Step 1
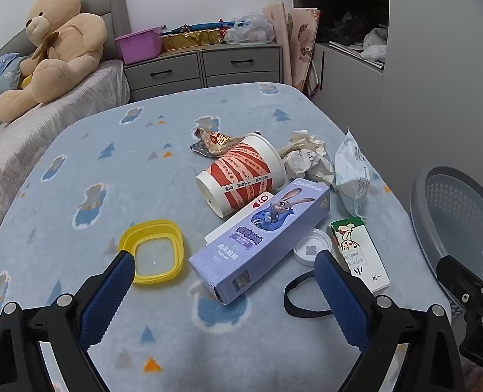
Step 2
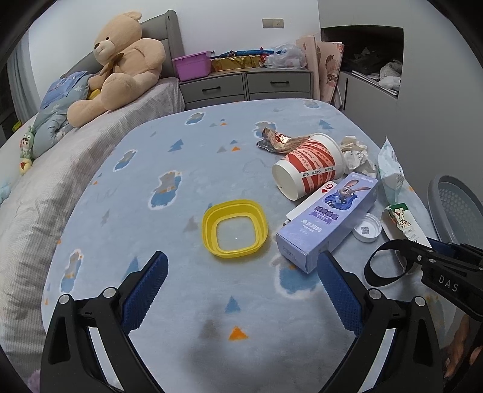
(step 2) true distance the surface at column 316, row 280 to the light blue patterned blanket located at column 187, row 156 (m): 0.31
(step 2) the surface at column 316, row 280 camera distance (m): 0.17
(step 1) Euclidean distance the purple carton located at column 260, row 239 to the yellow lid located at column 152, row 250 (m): 0.12
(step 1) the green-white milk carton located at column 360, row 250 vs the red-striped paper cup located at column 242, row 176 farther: red-striped paper cup
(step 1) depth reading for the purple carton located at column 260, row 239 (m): 0.18
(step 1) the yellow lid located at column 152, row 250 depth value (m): 0.22
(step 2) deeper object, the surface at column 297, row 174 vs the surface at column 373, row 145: surface at column 373, row 145
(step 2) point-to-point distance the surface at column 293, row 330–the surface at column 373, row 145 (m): 0.38
